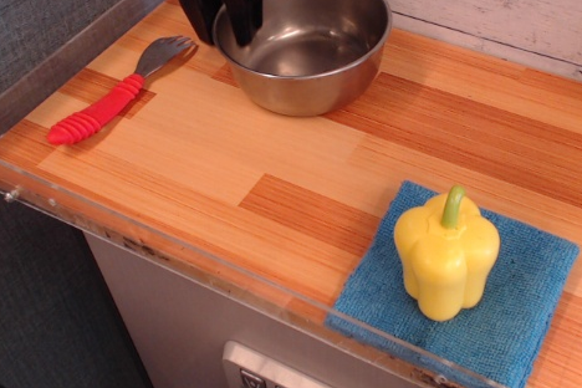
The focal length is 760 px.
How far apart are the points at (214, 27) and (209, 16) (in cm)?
1.0
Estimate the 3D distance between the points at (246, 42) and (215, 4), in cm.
4.0
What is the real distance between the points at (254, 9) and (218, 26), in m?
0.032
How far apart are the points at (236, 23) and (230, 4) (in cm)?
1.4
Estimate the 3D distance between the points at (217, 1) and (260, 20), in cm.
3.4
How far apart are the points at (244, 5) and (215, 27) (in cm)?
4.9
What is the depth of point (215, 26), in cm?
52.6
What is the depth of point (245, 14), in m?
0.490
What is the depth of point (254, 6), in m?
0.514
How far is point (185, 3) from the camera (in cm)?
49.8
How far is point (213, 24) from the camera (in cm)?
52.2
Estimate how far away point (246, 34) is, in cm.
50.2
